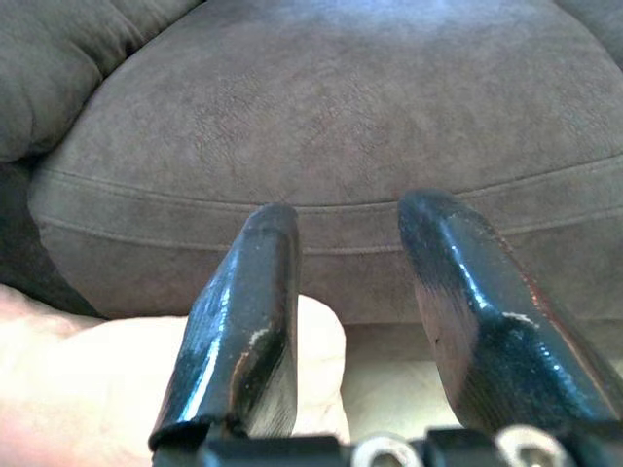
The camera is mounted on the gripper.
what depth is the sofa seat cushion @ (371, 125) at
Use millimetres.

It's roughly 297 mm from the lens.

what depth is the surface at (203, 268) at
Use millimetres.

It's roughly 325 mm from the lens.

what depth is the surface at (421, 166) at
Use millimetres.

It's roughly 289 mm from the lens.

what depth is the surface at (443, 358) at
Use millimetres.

It's roughly 79 mm from the lens.

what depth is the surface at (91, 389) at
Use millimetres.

It's roughly 313 mm from the lens.

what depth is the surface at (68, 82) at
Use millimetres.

It's roughly 320 mm from the lens.

